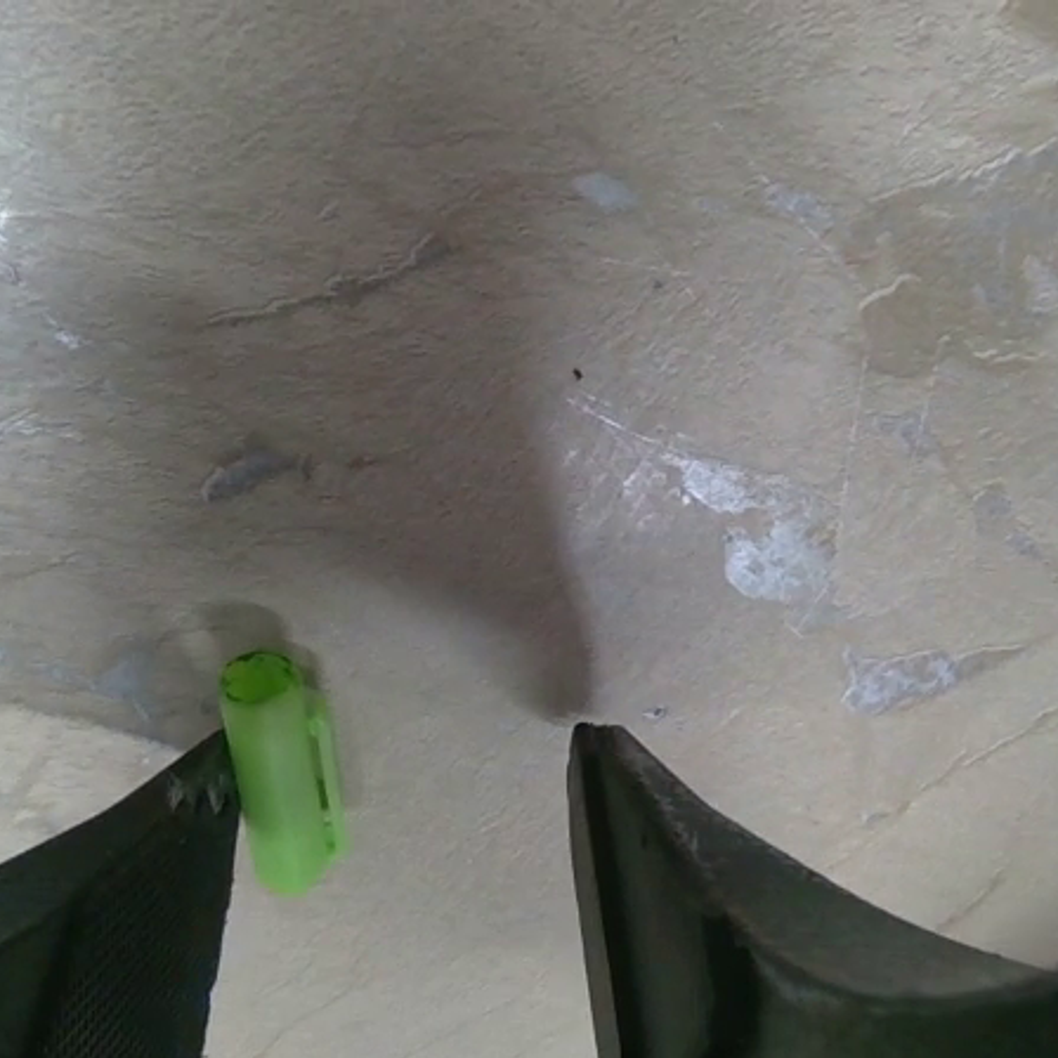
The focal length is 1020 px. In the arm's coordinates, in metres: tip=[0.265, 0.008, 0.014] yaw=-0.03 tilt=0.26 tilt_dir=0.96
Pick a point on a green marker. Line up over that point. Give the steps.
Green marker: pixel (277, 742)
Where the gripper would land: (421, 724)
Gap right in the image ≈ -0.021 m
Gap up in the image ≈ 0.005 m
Image right, in the arm's axes = (cos(yaw), sin(yaw)) = (cos(-0.03), sin(-0.03)) = (1.000, -0.030)
Image up, in the arm's axes = (-sin(yaw), cos(yaw)) = (0.030, 1.000)
Move = gap right × image right + gap up × image up = -0.021 × (1.000, -0.030) + 0.005 × (0.030, 1.000) = (-0.021, 0.006) m
Goal = tip + move = (0.265, 0.008) + (-0.021, 0.006) = (0.244, 0.014) m
Distance to move = √((-0.021)² + 0.006²) = 0.022 m
Lined up to begin with (within 0.02 m)? 0.022 ≥ 0.02, so no
